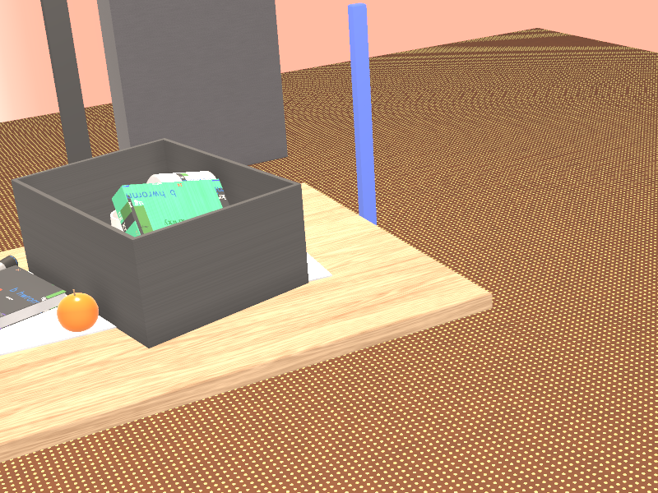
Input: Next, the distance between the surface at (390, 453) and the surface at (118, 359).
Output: 4.2 ft
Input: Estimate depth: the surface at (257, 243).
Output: 5.0 ft
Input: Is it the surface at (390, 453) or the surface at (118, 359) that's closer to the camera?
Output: The surface at (118, 359)
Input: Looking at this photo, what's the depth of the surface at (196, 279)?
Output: 4.8 ft
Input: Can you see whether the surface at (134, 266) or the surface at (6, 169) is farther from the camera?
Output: The surface at (6, 169)
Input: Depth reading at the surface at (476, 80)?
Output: 20.1 ft
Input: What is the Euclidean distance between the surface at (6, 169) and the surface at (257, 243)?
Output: 12.6 ft
